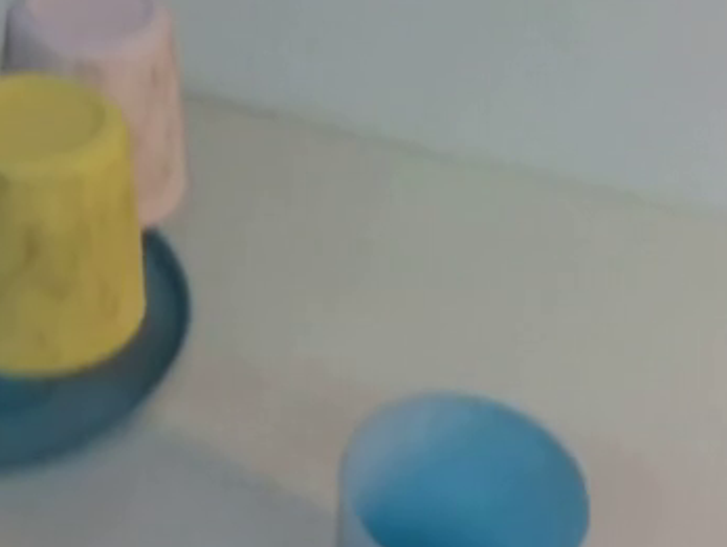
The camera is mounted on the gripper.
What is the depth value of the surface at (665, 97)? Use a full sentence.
By my estimate, the surface at (665, 97) is 61.8 cm from the camera.
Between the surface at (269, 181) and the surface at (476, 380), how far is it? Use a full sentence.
Measured in 3D, the distance from the surface at (476, 380) to the surface at (269, 181) is 15.3 cm.
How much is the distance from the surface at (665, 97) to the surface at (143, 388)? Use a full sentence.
distance from the surface at (665, 97) to the surface at (143, 388) is roughly 29.1 cm
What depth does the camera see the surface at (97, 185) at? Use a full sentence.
The depth of the surface at (97, 185) is 40.0 cm.
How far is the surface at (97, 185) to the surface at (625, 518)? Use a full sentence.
Measured point to point, the surface at (97, 185) and the surface at (625, 518) are 24.4 cm apart.
